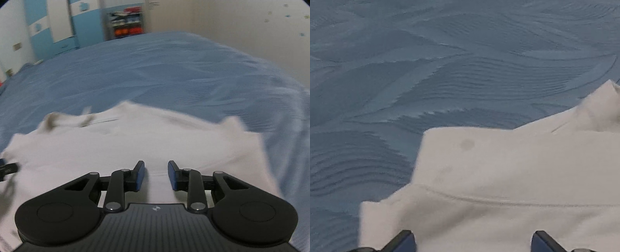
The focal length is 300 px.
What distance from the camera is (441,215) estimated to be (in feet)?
0.48

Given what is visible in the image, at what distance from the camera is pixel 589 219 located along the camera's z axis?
146 mm

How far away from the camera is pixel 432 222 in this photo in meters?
0.15

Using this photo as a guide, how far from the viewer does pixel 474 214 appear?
149mm

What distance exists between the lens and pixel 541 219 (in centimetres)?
14.7

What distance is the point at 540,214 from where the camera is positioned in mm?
149
